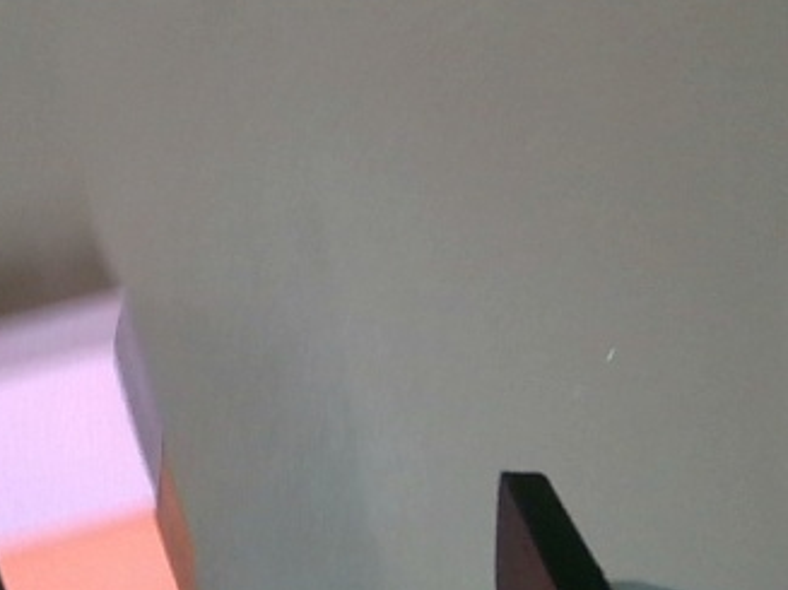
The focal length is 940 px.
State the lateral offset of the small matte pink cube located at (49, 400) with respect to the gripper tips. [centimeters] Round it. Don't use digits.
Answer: seven centimetres left
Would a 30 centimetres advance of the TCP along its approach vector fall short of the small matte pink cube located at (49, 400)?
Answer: no
